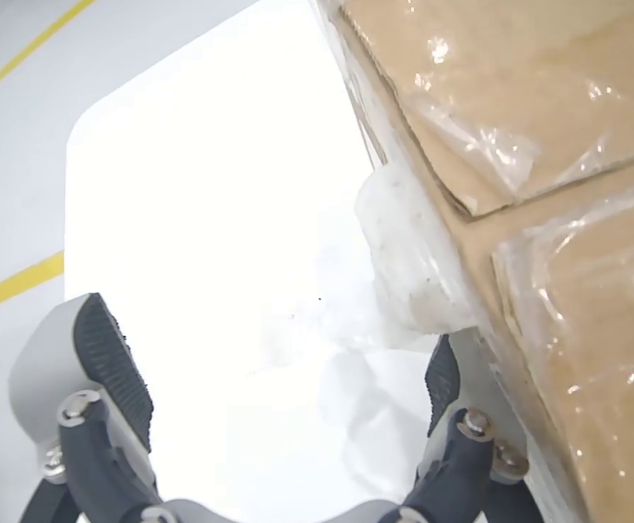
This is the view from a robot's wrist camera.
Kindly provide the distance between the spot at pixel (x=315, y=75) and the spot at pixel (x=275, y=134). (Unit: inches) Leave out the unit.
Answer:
2.4
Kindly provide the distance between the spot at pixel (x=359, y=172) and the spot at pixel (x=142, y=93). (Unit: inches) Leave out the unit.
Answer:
11.3
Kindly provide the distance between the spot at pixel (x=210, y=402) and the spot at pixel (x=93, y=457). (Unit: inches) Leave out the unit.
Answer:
8.4
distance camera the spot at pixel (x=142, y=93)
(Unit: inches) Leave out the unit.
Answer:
15.4
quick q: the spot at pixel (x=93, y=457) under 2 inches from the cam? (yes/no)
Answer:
no
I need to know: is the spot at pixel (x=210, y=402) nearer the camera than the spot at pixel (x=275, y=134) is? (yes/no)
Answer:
yes
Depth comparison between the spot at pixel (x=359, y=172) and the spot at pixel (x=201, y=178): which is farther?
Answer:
spot at pixel (x=201, y=178)
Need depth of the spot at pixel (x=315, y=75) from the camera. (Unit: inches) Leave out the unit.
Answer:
12.5
